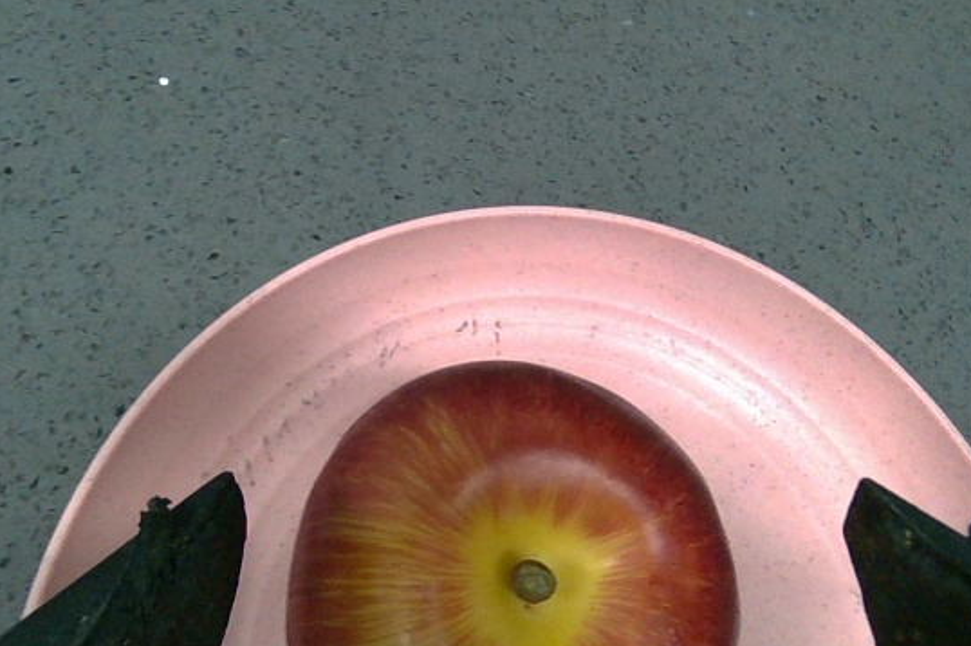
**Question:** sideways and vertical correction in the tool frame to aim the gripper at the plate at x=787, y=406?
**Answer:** right by 7.4 cm; down by 3.6 cm

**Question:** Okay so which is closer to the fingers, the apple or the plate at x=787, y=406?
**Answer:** the apple

